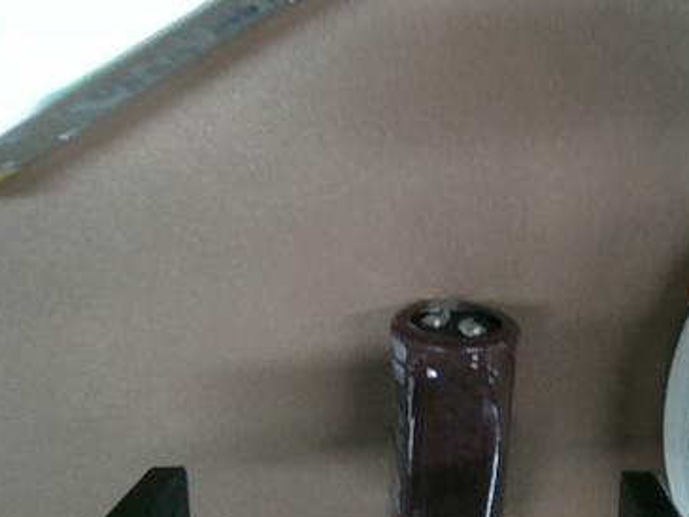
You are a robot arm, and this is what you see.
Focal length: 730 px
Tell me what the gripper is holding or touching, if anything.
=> The gripper doesn't appear to be holding anything; its dark fingertips are apart at the bottom of the view.
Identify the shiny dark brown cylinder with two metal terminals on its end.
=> It looks like an electrolytic capacitor.
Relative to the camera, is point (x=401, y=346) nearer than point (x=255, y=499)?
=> yes
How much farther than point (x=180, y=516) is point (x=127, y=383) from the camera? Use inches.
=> 1.8in
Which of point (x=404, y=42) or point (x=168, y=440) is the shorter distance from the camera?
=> point (x=404, y=42)
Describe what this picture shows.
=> A dark brown cylindrical capacitor is on a plain tan surface between two dark gripper fingertips, with part of a bright white panel with a grey edge at the top left and a pale curved object at the right edge.
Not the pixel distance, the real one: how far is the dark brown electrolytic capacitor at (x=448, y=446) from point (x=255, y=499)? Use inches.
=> 2.6in
